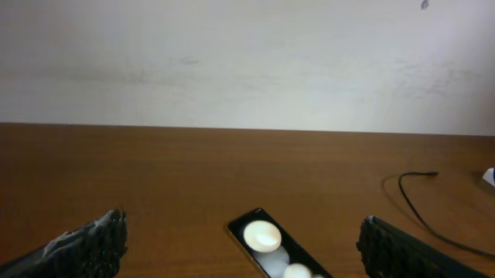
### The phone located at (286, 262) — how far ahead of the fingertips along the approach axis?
16.5 cm.

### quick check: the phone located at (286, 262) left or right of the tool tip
Right.

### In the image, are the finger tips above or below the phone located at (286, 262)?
Above.

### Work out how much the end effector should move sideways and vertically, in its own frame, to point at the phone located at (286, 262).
Right by 5.4 cm, down by 23.2 cm.

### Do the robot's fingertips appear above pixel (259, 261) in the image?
Yes.

